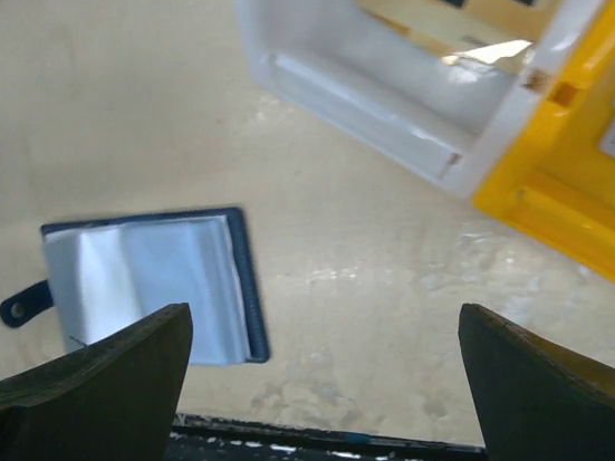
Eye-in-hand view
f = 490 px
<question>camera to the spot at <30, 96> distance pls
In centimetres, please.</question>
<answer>Around 33cm.</answer>
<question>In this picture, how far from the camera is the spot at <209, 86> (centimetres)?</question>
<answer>Around 28cm.</answer>
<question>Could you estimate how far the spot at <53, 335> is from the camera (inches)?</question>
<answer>Around 15in.</answer>
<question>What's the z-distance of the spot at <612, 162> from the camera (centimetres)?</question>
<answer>Around 21cm.</answer>
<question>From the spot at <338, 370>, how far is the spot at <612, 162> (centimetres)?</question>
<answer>Around 19cm.</answer>
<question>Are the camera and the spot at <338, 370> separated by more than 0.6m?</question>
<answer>Nope.</answer>
